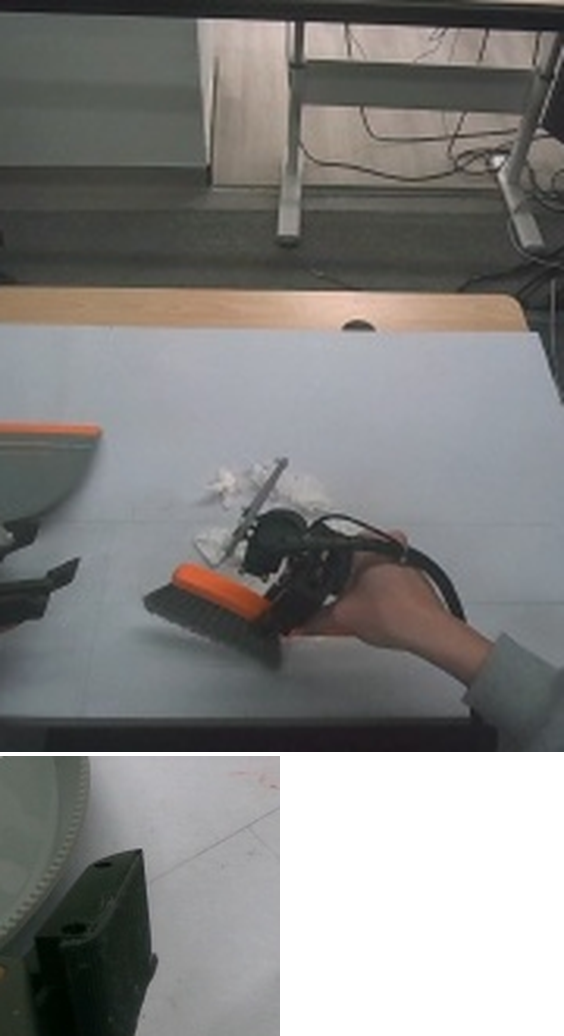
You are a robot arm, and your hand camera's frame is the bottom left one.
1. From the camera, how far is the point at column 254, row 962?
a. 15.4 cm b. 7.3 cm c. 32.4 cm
a
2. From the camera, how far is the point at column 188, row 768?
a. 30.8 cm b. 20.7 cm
b
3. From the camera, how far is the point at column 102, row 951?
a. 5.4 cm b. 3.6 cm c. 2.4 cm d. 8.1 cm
d
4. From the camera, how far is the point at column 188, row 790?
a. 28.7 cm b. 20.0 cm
b
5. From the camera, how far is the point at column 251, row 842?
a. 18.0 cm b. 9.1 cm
a
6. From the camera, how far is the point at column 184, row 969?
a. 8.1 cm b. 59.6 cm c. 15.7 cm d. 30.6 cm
c
